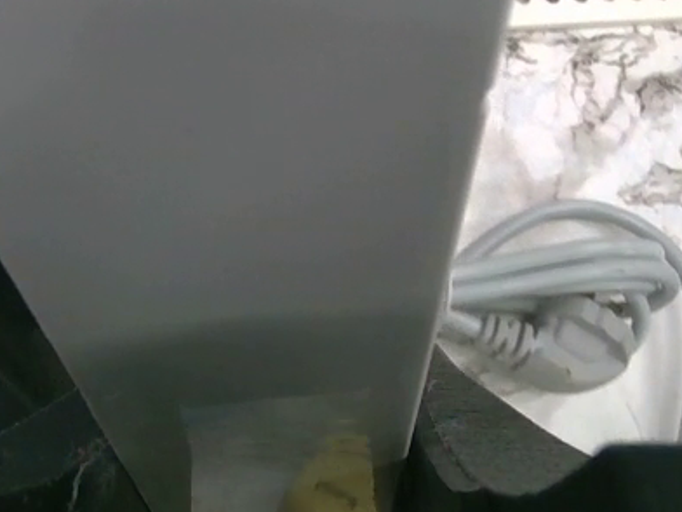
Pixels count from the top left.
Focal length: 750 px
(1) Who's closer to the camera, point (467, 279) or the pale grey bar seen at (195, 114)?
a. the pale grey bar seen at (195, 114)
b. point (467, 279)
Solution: a. the pale grey bar seen at (195, 114)
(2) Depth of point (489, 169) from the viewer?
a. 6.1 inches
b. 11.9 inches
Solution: b. 11.9 inches
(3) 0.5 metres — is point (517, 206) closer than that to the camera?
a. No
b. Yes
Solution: b. Yes
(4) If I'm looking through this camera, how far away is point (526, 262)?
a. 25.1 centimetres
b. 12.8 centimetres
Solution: a. 25.1 centimetres
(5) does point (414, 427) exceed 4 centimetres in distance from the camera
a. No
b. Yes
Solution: b. Yes
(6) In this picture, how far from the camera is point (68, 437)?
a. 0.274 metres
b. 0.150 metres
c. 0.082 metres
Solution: c. 0.082 metres
